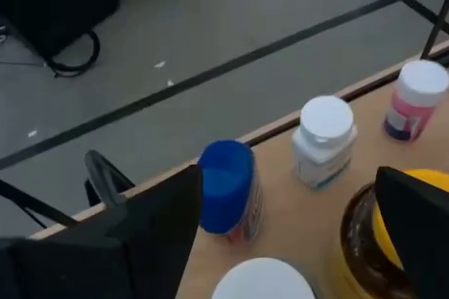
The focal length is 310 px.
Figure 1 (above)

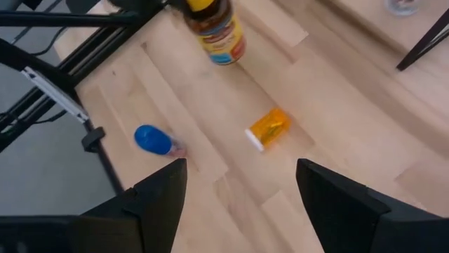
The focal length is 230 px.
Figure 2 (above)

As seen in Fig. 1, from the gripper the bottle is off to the right.
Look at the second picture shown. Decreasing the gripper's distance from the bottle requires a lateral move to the left.
